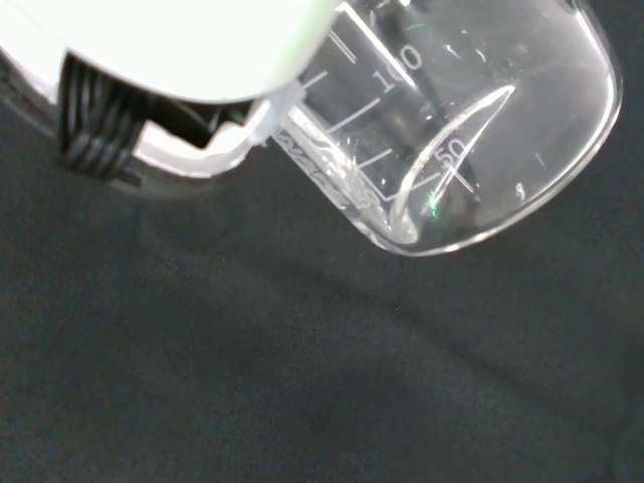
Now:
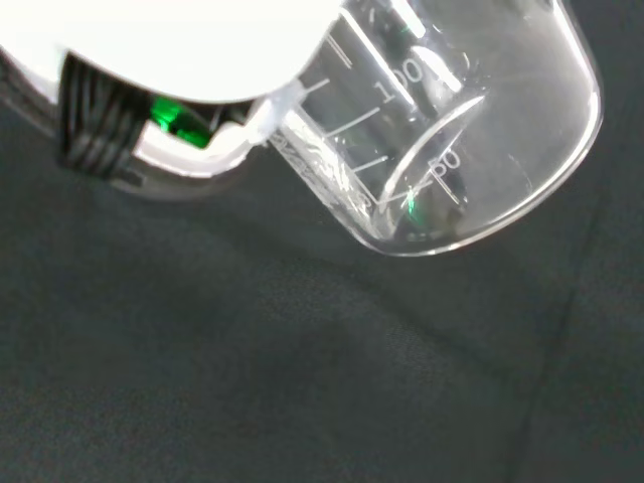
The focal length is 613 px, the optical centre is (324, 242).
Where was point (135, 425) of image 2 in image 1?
[175, 466]
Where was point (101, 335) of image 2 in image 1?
[141, 374]
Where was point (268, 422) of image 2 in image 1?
[313, 465]
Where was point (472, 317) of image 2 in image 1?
[535, 352]
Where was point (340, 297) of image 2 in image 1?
[386, 332]
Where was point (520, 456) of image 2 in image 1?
out of view
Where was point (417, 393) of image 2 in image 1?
[477, 436]
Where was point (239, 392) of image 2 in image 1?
[282, 433]
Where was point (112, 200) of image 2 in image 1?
[152, 242]
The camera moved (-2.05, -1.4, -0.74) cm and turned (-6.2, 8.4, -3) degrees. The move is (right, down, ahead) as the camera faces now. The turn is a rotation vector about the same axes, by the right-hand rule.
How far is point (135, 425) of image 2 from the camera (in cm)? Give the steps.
In image 1: (175, 466)
Lens distortion: small
Without the rotation = (175, 466) rotated by (6.2, -8.4, 3) degrees = (72, 392)
Parallax in x = 72 − 135 = -63 px
Pixels from centre = 72 − 324 = -252 px
Depth = (focal length × move right − pixels from centre × move ahead) ÷ parallax = (613 × (-2.05) − (-252) × (-0.74)) ÷ (-63) = (-1256.65 − 186.48) ÷ (-63) = -1443.13 ÷ (-63) = 22.9 cm
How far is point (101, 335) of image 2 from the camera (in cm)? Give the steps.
In image 1: (141, 374)
Lens distortion: small
Without the rotation = (141, 374) rotated by (6.2, -8.4, 3) degrees = (37, 299)
Parallax in x = 37 − 101 = -64 px
Pixels from centre = 37 − 324 = -287 px
Depth = (focal length × move right − pixels from centre × move ahead) ÷ parallax = (613 × (-2.05) − (-287) × (-0.74)) ÷ (-64) = (-1256.65 − 212.38) ÷ (-64) = -1469.03 ÷ (-64) = 23.0 cm
